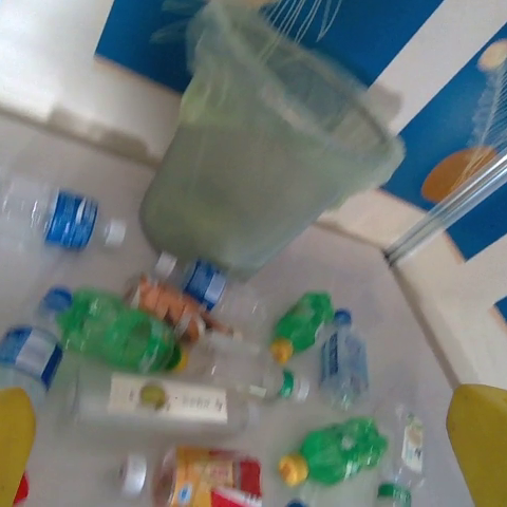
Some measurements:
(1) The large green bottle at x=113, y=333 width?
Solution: Roughly 5.3 centimetres.
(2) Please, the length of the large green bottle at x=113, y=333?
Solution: Roughly 11.6 centimetres.
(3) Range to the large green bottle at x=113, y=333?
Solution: Roughly 37.5 centimetres.
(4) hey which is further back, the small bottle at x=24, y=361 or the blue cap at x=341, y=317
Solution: The blue cap.
